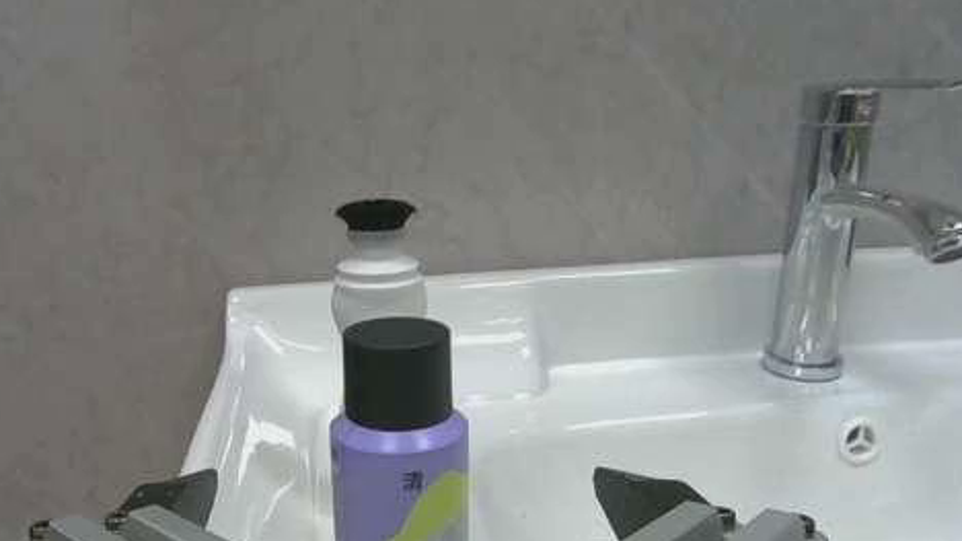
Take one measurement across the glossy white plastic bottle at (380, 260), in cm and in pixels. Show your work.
Physical span ~ 3.5 cm
Edge pixels: (336, 266), (414, 257)
Span in the image = sqrt((414 - 336)**2 + (266 - 257)**2) = 79 px
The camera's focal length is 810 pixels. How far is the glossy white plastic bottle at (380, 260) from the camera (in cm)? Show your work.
Distance = focal length * physical span / span in the image = 810 * 3.5 / 79 = 35.9 cm
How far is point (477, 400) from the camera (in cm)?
52.3
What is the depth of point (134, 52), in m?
0.538
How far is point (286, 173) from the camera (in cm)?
56.3
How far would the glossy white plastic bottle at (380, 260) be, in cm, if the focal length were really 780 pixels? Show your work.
Distance = focal length * physical span / span in the image = 780 * 3.5 / 79 = 34.6 cm
